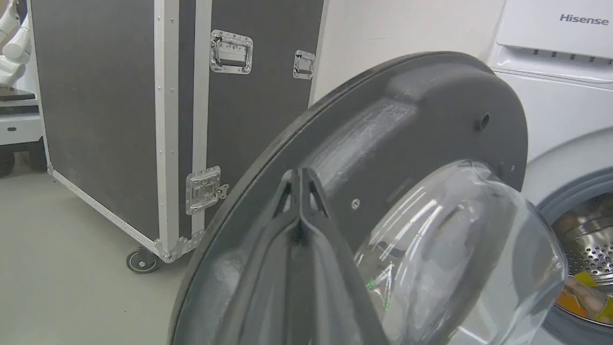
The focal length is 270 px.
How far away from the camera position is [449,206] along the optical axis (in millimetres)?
192

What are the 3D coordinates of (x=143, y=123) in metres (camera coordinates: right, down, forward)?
(-0.424, -0.126, 0.669)

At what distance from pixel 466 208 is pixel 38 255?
1332 mm

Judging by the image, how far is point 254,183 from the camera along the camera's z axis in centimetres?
13.6

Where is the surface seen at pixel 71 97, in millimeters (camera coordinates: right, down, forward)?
(-829, -262, 877)

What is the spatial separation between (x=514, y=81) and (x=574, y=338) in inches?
17.62

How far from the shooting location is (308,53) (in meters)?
1.037

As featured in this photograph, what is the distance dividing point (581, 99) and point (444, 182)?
34.4 cm

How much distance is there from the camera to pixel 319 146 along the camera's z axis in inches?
5.83

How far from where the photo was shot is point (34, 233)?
1018 millimetres

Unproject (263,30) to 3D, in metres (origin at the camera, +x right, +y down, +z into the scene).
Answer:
(-0.134, -0.442, 0.799)

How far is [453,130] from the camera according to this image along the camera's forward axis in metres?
0.193

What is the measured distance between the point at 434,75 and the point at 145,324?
2.997 feet

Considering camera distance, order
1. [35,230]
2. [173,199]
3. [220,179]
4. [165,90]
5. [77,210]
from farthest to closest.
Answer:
1. [77,210]
2. [35,230]
3. [220,179]
4. [173,199]
5. [165,90]

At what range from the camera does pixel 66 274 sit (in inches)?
33.60

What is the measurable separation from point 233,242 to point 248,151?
0.792 meters

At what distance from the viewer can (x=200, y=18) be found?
61.1 centimetres

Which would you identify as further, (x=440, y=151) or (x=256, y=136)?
(x=256, y=136)

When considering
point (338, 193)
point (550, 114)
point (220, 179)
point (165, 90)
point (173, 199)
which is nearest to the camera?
point (338, 193)

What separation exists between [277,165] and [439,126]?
0.392 feet

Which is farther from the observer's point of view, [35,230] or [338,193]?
[35,230]

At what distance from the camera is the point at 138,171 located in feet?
2.429

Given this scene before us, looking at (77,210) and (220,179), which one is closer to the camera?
(220,179)
